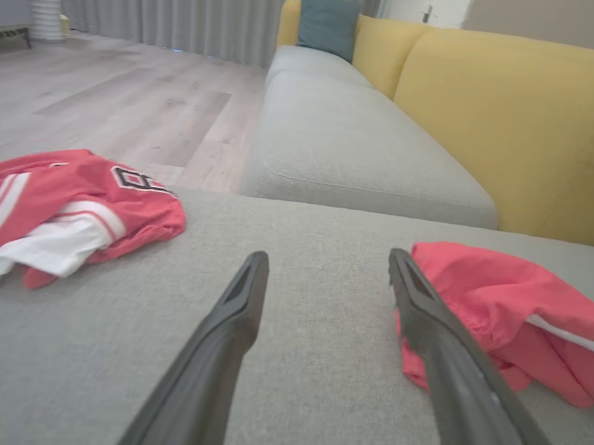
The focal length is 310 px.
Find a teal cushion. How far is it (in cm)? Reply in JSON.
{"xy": [328, 17], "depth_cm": 231.4}
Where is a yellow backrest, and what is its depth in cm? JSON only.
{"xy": [579, 127], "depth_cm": 56.9}
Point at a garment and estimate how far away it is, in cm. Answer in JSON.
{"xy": [559, 325], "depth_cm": 18.3}
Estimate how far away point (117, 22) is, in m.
2.91
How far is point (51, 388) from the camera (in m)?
0.18
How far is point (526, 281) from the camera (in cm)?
22.0
